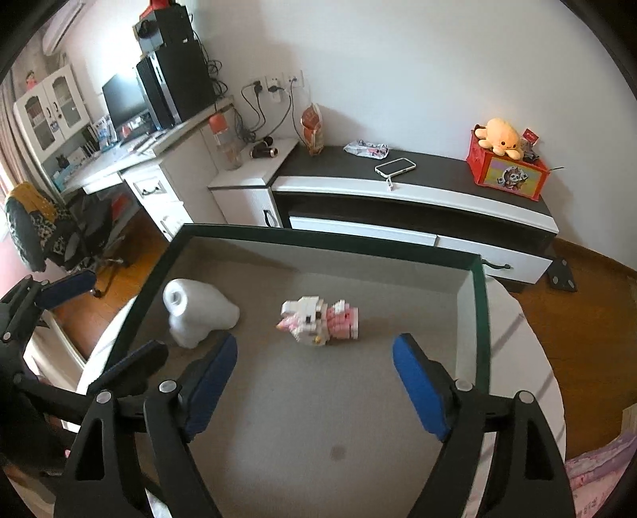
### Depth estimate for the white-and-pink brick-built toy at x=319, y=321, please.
15.8 cm

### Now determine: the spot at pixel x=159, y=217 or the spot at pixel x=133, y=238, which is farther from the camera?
The spot at pixel x=133, y=238

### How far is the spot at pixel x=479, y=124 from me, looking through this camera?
68.6 cm

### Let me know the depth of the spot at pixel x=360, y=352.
17.5 cm

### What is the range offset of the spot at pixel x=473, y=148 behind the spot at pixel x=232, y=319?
53.2 cm

